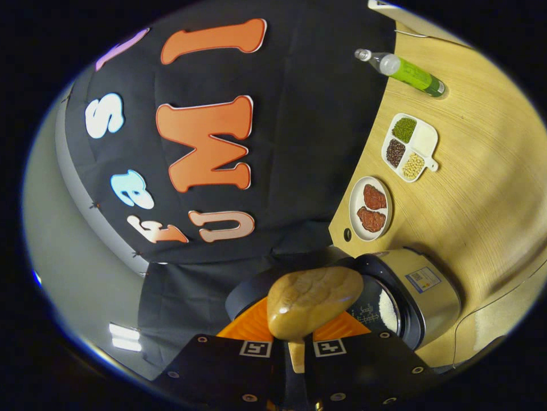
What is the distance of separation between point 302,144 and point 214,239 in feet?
2.019

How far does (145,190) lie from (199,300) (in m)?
0.854

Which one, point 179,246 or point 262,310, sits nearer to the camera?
point 262,310

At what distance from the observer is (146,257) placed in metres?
0.856

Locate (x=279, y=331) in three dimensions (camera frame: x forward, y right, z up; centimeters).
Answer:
(7.3, 0.1, -7.4)

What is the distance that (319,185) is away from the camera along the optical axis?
2.232ft

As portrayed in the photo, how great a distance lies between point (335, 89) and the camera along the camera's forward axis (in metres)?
0.397

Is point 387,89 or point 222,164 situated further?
point 222,164

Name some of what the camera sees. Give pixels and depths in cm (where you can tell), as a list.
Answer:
- white divided dish (409, 147): 31.1 cm
- pale wooden tabletop (471, 188)
- small round plate (372, 208): 49.2 cm
- light brown wooden spoon (314, 299): 7.3 cm

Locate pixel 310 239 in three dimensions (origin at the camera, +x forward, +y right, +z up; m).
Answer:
(0.879, 0.185, -0.193)

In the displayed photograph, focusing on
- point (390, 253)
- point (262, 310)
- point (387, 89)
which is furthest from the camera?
point (387, 89)

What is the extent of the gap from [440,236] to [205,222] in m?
0.813

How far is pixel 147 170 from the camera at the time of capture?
548 mm

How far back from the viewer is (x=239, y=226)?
31.04 inches

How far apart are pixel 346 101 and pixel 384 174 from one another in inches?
10.81

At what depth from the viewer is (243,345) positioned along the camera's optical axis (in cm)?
6.2

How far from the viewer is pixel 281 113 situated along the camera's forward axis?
46.4 cm

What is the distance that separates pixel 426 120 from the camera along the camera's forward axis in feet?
0.810
